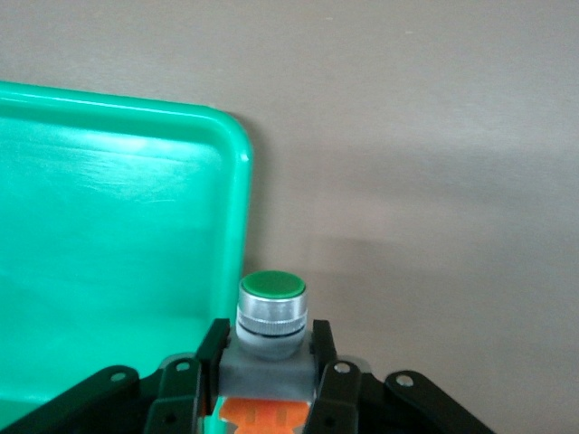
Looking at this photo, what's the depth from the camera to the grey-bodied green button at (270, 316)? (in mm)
129 millimetres

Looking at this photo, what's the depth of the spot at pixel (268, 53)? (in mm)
213 millimetres

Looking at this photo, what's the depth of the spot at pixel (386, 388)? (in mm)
109 millimetres

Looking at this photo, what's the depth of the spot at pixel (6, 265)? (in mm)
243 millimetres

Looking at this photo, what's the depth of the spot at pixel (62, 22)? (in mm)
210 millimetres

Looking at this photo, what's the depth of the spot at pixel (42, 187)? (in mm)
231 millimetres

